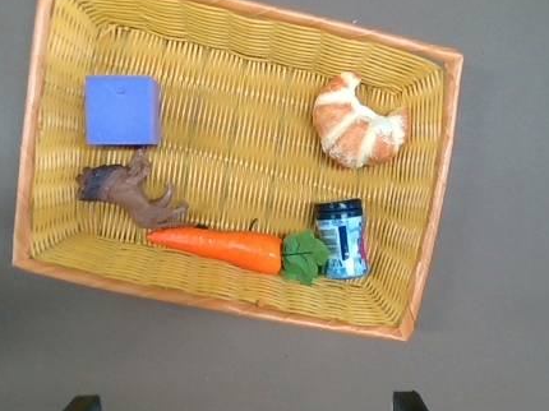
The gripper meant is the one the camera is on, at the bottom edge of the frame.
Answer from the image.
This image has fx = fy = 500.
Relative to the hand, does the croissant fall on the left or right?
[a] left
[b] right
b
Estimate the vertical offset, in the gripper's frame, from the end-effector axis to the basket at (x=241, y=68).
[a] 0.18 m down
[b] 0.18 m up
b
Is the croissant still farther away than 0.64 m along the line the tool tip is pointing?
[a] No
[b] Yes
a
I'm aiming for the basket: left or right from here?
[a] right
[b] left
b
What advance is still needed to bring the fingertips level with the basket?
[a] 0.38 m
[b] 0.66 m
a
